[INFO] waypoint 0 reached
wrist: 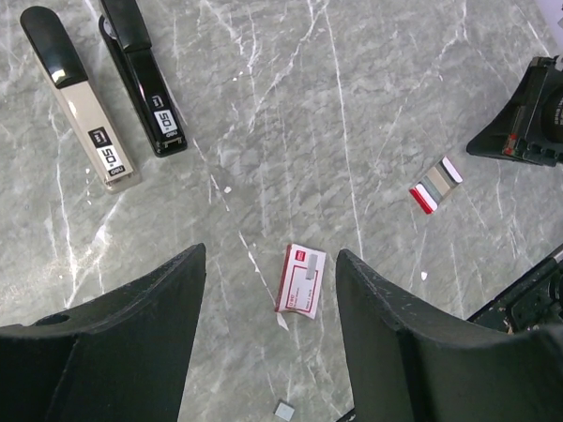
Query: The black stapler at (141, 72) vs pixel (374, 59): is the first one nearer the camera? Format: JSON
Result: {"answer": true}
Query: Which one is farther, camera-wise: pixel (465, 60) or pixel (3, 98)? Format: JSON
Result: {"answer": "pixel (465, 60)"}
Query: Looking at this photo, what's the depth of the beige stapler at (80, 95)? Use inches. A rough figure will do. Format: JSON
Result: {"answer_in": 12}
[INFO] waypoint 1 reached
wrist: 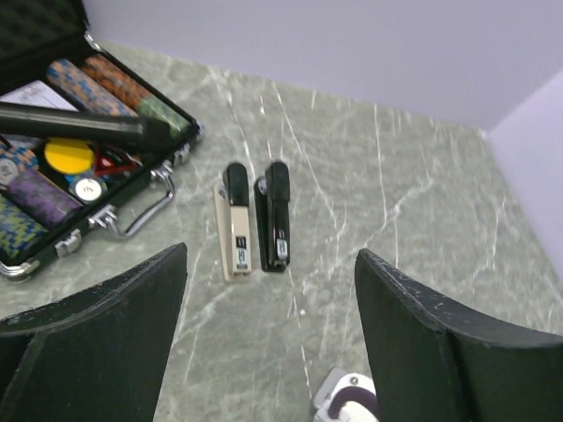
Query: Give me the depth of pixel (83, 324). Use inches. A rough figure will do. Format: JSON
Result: {"answer_in": 3}
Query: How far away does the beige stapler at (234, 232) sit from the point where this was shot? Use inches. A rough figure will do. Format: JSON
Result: {"answer_in": 18}
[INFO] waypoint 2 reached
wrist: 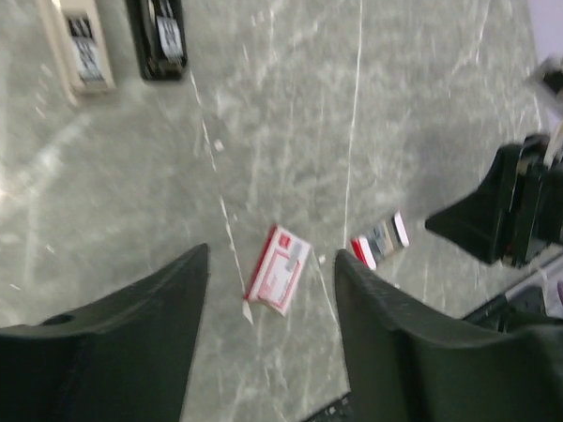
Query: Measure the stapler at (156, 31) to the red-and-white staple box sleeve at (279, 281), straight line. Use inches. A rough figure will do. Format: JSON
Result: {"answer_in": 8}
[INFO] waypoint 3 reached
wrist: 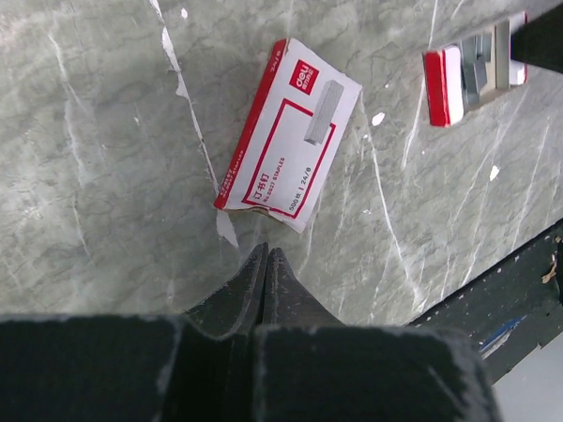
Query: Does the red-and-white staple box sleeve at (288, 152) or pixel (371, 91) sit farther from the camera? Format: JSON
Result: {"answer": "pixel (371, 91)"}
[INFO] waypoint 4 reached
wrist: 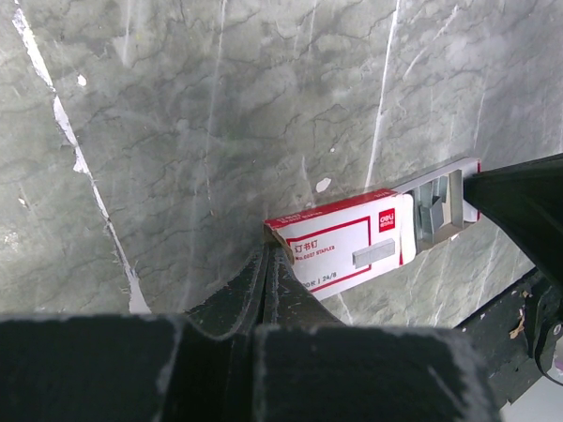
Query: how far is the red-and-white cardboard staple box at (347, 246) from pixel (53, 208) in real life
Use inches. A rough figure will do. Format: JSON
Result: {"answer_in": 4}
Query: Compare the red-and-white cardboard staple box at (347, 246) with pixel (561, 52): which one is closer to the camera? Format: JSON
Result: {"answer": "red-and-white cardboard staple box at (347, 246)"}
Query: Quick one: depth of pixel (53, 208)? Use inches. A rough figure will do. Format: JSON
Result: {"answer_in": 4}
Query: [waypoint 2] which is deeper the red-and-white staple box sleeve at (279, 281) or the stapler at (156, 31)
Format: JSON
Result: {"answer": "red-and-white staple box sleeve"}
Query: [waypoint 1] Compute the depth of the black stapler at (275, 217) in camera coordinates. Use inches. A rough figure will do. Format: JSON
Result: {"answer_in": 19}
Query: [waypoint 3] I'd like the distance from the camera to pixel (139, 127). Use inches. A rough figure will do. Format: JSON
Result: {"answer_in": 5}
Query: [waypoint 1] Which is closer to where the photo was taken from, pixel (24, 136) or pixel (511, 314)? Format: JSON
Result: {"answer": "pixel (24, 136)"}
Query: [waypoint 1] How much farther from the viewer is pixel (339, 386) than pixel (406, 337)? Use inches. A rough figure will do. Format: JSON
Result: {"answer_in": 7}
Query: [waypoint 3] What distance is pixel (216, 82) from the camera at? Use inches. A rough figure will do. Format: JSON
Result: {"answer_in": 5}
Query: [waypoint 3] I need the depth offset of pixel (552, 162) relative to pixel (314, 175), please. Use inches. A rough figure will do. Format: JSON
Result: {"answer_in": 4}
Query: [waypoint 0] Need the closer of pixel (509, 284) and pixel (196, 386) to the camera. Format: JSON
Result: {"answer": "pixel (196, 386)"}
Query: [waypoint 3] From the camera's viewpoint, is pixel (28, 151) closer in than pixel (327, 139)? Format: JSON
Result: {"answer": true}
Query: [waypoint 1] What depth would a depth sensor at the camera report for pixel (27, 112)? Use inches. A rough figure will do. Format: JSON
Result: {"answer_in": 16}
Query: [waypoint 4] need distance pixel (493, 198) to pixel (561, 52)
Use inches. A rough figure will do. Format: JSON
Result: {"answer_in": 5}
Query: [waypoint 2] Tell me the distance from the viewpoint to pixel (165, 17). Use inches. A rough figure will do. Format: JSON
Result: {"answer_in": 10}
